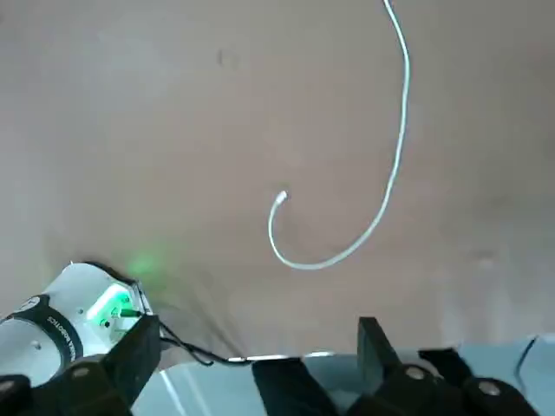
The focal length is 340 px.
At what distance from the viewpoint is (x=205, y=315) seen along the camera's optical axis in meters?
0.621

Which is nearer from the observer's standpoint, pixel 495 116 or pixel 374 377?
pixel 374 377

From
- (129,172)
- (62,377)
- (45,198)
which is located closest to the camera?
(62,377)

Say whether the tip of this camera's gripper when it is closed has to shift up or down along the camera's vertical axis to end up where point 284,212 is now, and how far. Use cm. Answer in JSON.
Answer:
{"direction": "up", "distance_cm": 5.1}

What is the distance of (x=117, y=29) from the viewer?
46.0 cm

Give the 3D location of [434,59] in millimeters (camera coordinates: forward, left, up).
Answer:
(403, -188, 186)

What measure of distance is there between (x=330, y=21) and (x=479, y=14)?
0.168 meters

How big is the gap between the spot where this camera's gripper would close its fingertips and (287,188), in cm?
35.5

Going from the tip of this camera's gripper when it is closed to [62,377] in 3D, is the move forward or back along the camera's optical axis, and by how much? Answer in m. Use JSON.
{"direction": "back", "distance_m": 0.060}

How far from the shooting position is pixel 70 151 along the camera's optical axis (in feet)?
1.795

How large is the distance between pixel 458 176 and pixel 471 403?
0.417 meters

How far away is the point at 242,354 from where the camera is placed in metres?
0.638

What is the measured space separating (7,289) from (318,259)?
0.658 metres

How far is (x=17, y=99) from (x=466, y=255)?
0.728 metres

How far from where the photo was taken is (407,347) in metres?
0.559

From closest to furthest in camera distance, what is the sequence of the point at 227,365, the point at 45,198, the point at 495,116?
the point at 495,116 → the point at 45,198 → the point at 227,365

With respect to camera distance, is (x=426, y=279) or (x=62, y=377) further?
(x=426, y=279)

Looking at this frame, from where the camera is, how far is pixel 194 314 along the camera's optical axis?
0.625 meters

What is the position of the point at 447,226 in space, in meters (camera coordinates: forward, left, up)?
(0.474, -0.239, -0.020)

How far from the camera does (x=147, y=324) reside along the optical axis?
129 mm

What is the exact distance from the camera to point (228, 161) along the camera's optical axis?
1.648 feet

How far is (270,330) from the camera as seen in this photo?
0.604 metres

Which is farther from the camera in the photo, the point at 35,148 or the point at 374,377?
the point at 35,148

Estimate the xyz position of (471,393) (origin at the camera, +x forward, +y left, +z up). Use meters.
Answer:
(0.091, -0.052, -0.049)

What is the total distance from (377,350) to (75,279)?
2.089ft

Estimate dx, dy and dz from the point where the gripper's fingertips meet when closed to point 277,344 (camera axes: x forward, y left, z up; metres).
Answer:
(0.457, -0.005, -0.190)

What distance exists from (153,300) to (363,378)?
580 mm
